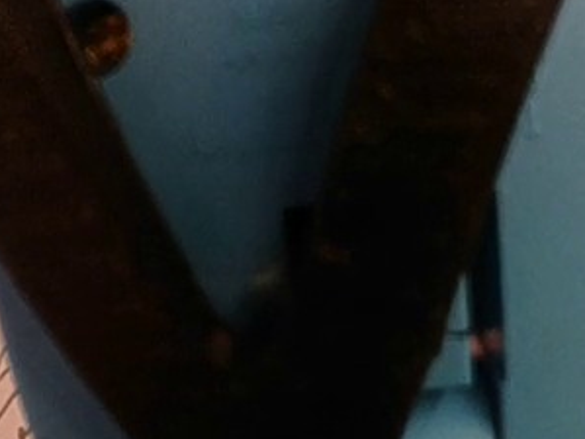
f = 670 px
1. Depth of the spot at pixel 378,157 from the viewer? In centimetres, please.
3.7 cm.
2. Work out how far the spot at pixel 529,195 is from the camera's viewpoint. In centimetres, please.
4.4 cm.
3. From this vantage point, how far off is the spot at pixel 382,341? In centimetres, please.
4.1 cm.
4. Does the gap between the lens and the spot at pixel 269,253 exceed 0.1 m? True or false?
False.
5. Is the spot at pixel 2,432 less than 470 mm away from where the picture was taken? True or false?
True.
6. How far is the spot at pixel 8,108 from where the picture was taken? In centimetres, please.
3.5 cm.
